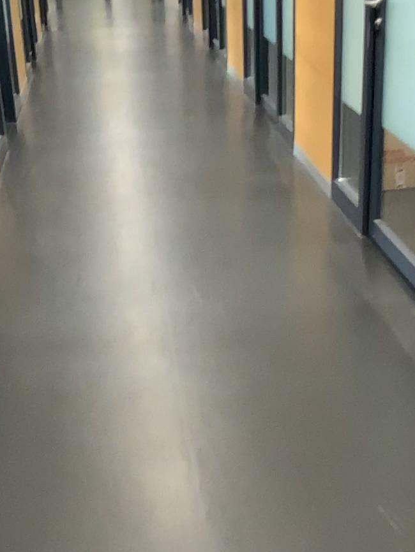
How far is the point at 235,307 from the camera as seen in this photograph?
3.96 meters

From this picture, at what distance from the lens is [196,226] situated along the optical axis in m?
4.89

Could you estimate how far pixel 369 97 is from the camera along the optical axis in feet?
15.4

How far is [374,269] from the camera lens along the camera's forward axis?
4.31 metres

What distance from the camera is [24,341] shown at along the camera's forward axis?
3.74 metres

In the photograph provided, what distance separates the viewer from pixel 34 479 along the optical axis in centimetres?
280

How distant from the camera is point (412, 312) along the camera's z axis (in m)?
3.88

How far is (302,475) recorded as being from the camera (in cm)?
279

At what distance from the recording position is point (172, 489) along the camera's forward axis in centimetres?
273
